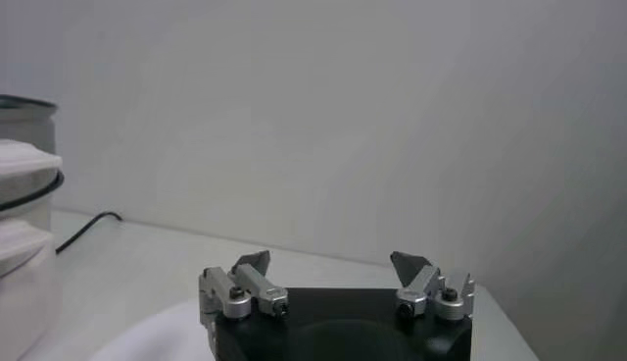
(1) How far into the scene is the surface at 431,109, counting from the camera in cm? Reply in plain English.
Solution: Its depth is about 49.4 cm.
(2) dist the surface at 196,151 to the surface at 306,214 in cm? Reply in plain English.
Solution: Around 22.1 cm.
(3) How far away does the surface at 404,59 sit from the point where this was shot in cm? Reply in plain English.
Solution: Its depth is about 48.3 cm.
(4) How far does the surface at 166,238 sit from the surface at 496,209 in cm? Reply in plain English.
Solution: My estimate is 55.8 cm.
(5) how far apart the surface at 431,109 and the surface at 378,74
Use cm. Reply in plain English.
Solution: Just about 9.8 cm.
